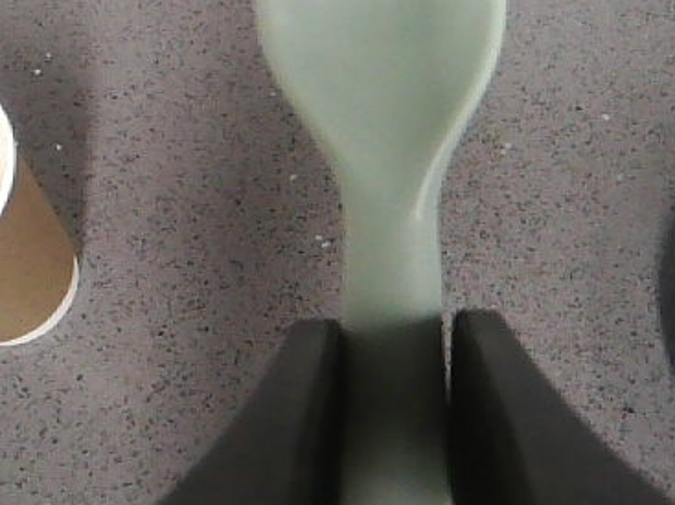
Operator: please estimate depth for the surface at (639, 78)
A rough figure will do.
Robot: 0.45 m.
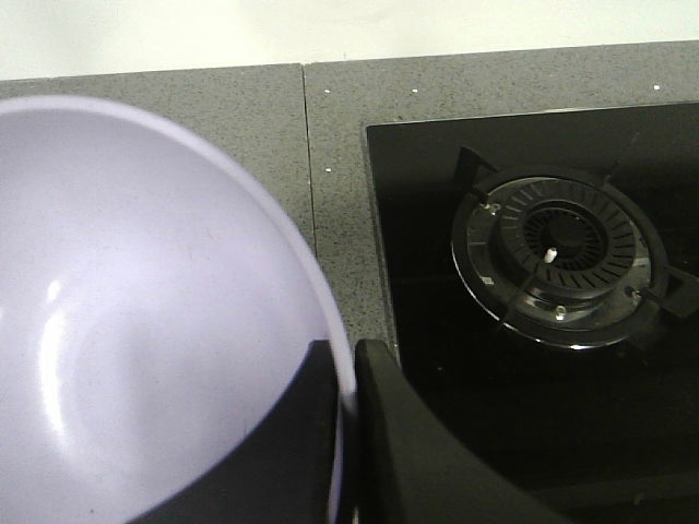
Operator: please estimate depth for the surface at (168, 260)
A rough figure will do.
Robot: 0.15 m.
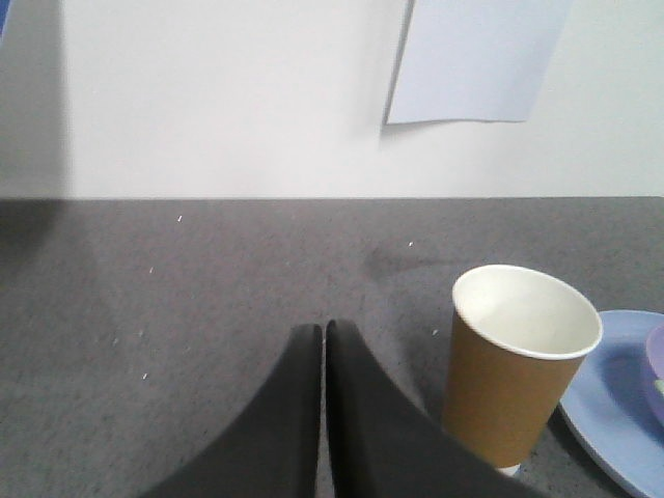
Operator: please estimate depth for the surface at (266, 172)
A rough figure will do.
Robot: 0.69 m.
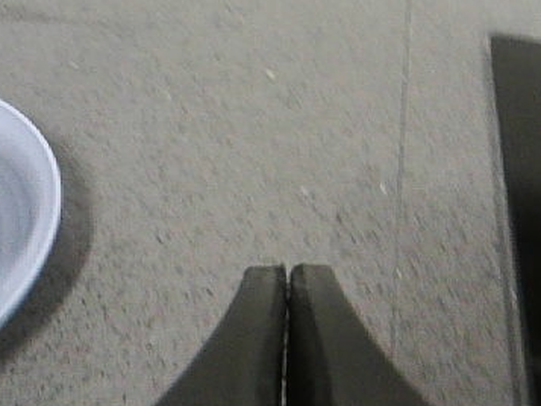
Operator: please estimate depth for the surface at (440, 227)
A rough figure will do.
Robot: 0.40 m.
